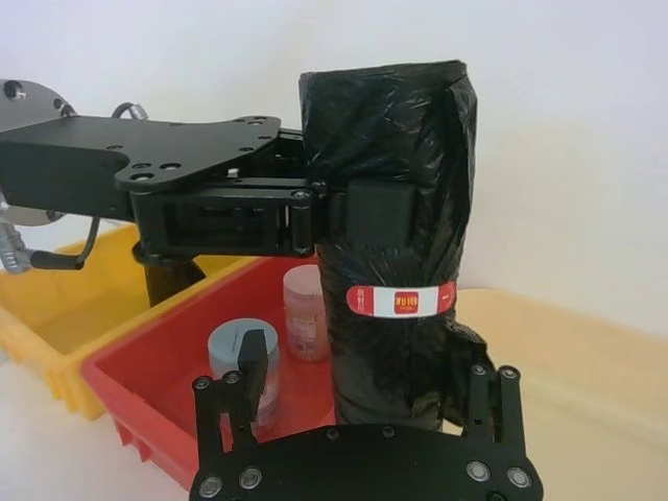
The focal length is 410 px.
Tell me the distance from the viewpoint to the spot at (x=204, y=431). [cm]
12.8
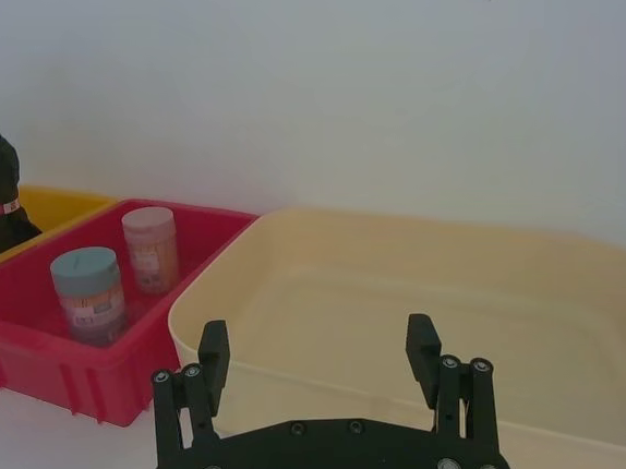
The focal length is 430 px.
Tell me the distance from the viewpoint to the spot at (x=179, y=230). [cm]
49.1
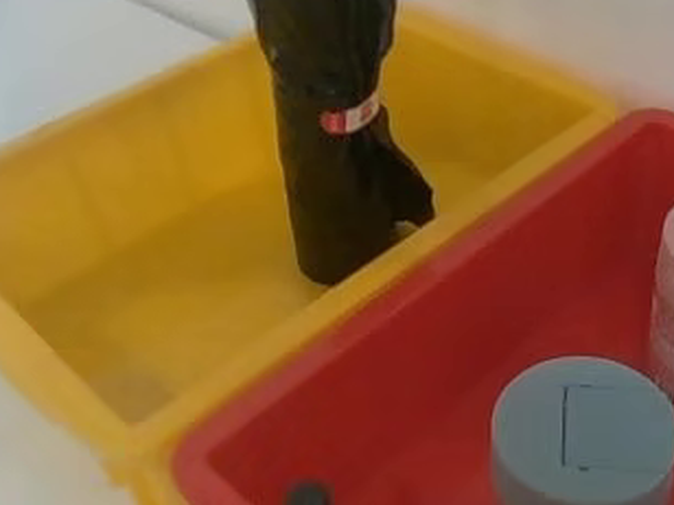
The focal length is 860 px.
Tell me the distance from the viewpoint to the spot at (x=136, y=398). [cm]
35.5
